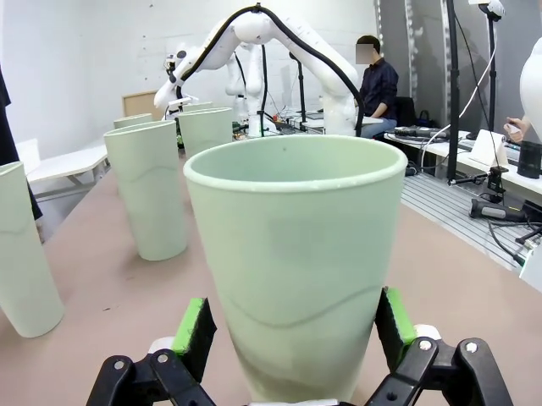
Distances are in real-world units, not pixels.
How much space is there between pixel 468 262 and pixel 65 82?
3122 millimetres

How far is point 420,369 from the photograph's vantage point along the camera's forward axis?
0.07 m

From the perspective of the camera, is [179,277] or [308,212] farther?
[179,277]

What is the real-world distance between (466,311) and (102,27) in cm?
415.1

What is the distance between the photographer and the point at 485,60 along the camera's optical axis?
2.34 meters

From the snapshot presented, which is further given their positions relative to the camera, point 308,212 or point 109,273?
point 109,273

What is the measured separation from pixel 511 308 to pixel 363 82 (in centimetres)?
302.5

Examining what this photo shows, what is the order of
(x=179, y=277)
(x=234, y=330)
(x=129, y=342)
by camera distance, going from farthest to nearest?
(x=179, y=277)
(x=129, y=342)
(x=234, y=330)

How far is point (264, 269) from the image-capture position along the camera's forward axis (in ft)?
0.31

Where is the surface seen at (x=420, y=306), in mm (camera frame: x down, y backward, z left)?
(91, -251, -137)

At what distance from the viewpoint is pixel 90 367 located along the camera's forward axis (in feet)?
0.65

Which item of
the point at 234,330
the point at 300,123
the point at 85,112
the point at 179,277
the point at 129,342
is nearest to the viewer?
the point at 234,330

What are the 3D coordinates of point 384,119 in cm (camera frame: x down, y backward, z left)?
(-82.7, -264.7, -103.8)

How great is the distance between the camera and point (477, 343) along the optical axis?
7.9cm

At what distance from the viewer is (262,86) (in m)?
2.08

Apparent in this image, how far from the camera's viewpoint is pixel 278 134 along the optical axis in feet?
7.08

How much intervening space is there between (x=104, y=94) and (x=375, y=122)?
307.5 centimetres

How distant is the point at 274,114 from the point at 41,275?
298.0 centimetres

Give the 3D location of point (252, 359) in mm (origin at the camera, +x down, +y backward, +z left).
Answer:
(67, -125, 9)

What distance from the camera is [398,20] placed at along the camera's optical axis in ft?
10.70

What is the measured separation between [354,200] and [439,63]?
12.715ft

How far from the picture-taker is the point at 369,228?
9.2 cm

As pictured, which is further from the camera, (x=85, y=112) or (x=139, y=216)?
(x=85, y=112)
